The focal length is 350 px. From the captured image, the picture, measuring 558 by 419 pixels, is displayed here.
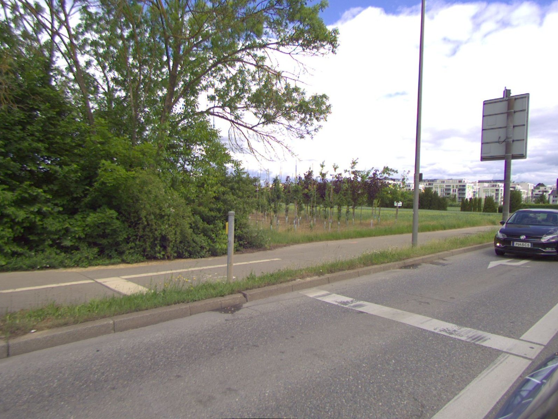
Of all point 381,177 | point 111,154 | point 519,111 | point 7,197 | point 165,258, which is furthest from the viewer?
point 381,177

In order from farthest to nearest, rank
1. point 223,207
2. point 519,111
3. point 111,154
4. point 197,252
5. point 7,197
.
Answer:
point 519,111, point 223,207, point 197,252, point 111,154, point 7,197

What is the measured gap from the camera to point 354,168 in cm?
3219

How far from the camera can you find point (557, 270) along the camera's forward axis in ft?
28.3

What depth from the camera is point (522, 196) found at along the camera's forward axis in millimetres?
68643

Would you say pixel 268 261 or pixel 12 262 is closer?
pixel 12 262

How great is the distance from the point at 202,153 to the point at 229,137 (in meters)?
2.54

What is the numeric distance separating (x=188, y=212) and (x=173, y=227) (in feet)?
3.06

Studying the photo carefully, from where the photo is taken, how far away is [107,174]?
8.45 metres

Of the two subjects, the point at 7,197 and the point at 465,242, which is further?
the point at 465,242

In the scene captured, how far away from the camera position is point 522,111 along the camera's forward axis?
20.0 m

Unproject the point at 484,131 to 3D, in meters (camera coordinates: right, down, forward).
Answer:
(12.25, -4.52, 21.42)

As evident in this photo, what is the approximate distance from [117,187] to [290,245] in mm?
7747

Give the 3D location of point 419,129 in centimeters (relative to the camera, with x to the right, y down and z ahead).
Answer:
(484, -267, 1231)

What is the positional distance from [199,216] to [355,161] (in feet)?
88.5

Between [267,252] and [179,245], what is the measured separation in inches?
132

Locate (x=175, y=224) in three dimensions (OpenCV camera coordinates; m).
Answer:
(-3.01, 0.41, 9.96)

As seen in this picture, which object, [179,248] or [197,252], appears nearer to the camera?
[179,248]

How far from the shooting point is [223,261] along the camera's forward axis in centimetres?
990

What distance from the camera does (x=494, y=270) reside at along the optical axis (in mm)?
8461

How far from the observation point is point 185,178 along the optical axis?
1256 centimetres

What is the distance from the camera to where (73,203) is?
30.2 feet

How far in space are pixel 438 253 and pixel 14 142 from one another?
1146 cm
